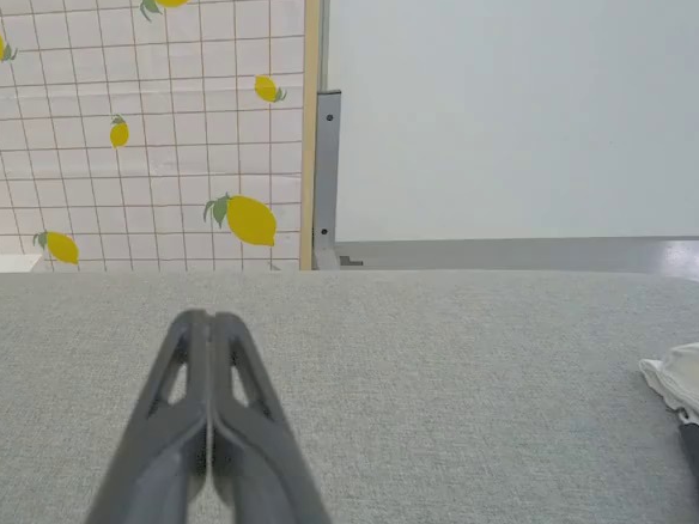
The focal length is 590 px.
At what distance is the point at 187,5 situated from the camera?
82.1cm

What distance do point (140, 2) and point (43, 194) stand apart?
35.3cm

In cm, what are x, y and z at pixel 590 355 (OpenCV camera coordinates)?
(13.8, 5.6, 39.6)

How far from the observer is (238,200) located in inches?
37.72

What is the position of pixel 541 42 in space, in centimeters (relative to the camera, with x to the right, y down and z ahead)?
(30.4, -35.9, 108.3)

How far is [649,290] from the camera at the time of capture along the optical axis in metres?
0.496

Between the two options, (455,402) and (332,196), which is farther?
(332,196)

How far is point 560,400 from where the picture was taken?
35.0 centimetres

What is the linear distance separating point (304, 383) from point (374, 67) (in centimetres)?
83.2

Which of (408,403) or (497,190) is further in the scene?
(497,190)

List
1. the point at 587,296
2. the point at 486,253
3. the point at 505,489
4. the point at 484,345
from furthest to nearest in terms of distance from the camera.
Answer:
the point at 486,253
the point at 587,296
the point at 484,345
the point at 505,489

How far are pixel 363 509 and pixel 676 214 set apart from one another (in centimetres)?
116.6

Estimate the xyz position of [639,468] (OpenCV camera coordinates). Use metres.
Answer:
(0.129, 0.095, 0.309)

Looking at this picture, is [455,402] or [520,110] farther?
[520,110]

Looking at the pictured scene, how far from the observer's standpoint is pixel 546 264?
4.207 feet

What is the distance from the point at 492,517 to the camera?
27.0 centimetres

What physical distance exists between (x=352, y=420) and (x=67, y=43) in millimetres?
772

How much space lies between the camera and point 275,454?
76 millimetres

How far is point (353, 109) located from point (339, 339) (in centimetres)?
77.5

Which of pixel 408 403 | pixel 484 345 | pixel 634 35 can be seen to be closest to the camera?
pixel 408 403

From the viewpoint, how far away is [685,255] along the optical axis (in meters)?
1.306

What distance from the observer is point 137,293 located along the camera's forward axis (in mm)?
425

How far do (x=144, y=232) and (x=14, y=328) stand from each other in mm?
619
